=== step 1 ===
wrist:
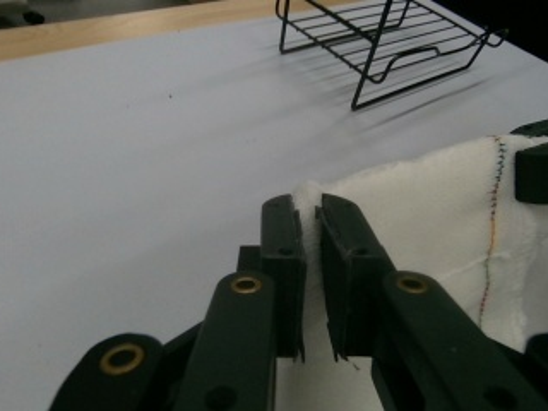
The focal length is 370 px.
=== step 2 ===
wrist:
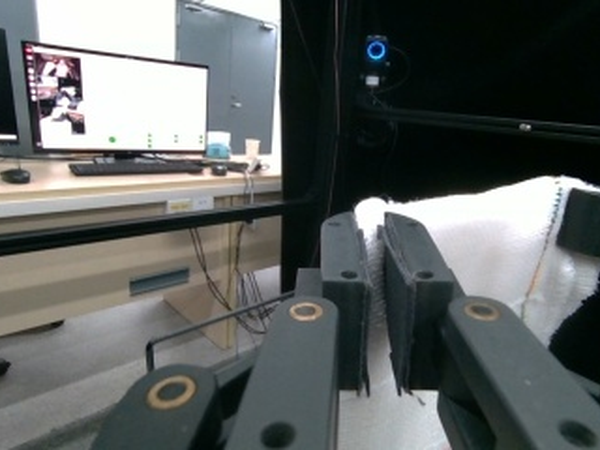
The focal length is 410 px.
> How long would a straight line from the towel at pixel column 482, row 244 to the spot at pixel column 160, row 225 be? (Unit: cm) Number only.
102.1
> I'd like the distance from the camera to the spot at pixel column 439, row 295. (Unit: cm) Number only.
7.6
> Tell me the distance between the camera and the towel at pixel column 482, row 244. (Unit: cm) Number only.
12.7
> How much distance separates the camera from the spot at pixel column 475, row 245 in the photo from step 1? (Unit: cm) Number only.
13.9
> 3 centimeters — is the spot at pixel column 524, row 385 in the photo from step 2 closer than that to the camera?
nope
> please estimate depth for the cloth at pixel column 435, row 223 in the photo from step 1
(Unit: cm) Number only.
13.1
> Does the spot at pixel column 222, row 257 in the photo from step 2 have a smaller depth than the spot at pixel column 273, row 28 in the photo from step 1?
nope
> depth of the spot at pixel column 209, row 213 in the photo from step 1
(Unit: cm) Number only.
23.2
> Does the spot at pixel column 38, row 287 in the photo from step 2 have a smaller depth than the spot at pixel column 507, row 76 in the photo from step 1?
nope
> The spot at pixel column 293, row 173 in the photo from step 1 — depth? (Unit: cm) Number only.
26.8
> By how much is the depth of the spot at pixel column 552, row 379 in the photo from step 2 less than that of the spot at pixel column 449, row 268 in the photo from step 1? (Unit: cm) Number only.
8.5
